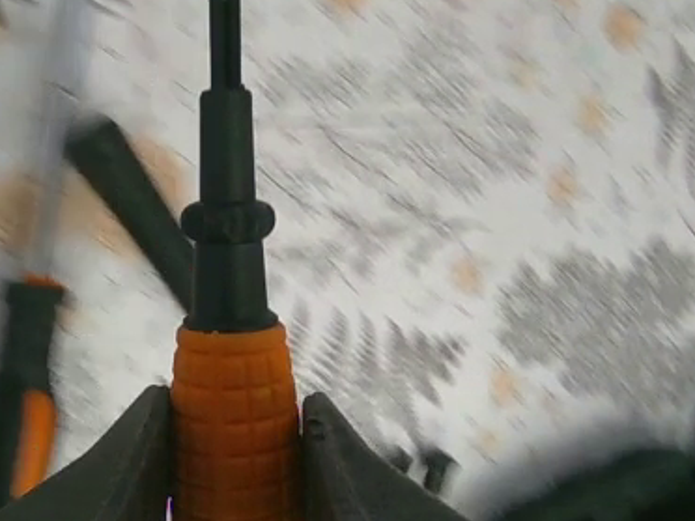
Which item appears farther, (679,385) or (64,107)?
(679,385)

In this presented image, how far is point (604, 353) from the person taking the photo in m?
0.374

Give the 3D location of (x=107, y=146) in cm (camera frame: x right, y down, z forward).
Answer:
(-8.6, -4.1, 25.5)

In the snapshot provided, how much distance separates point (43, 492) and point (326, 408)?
5.5 centimetres

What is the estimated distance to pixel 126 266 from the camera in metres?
0.275

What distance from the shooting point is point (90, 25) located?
0.262 meters

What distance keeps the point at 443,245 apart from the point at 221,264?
0.216 m

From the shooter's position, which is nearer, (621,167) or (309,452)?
(309,452)

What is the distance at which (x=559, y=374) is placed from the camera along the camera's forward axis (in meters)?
0.364

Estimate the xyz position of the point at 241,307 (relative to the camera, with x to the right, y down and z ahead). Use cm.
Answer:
(-1.9, 0.8, 12.6)

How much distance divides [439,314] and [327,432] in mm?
224

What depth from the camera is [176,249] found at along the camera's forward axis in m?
0.271

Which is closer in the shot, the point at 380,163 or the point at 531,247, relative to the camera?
the point at 380,163

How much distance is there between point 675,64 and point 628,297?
113 millimetres

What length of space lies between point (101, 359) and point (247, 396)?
171 mm

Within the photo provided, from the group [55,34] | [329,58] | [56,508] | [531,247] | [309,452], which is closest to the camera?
[56,508]

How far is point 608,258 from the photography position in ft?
1.209

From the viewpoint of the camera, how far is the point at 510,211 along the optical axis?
34.3 cm

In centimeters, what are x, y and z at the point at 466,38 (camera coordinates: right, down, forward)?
(4.9, -9.4, 32.6)

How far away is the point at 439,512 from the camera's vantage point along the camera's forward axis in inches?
3.31

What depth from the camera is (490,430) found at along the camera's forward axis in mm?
351

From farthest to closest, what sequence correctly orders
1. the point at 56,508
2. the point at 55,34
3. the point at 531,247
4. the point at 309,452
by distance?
the point at 531,247 > the point at 55,34 > the point at 309,452 > the point at 56,508

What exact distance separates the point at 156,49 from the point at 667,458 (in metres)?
0.303
